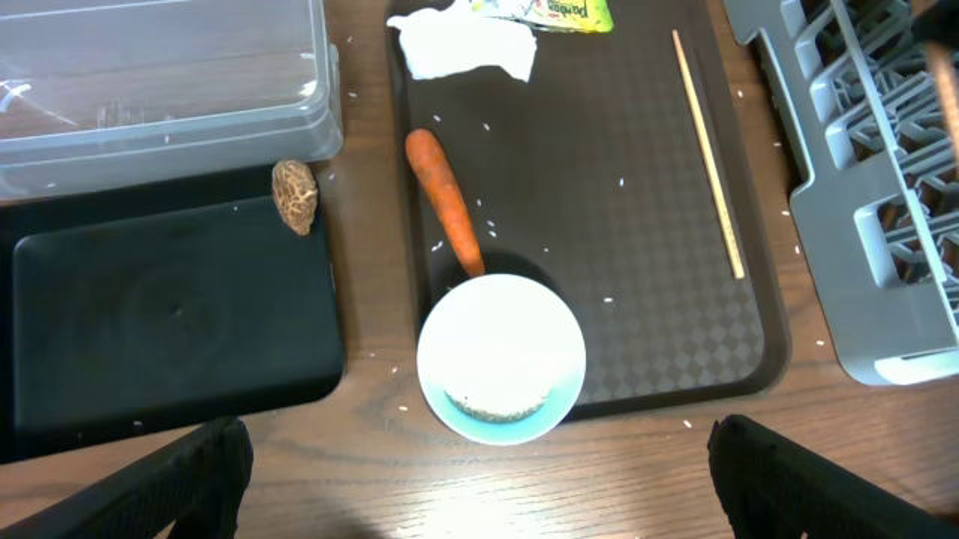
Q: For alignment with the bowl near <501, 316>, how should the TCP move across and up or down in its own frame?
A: You'd move 0.014 m to the right and 0.125 m down.
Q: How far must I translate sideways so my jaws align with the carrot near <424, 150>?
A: About 0.047 m to the left.
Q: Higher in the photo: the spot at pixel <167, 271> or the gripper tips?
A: The spot at pixel <167, 271> is higher in the photo.
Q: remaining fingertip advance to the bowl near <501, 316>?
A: Close to 0.250 m.
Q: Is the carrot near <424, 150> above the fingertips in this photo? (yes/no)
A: Yes.
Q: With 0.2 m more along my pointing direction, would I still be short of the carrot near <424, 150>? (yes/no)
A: Yes.
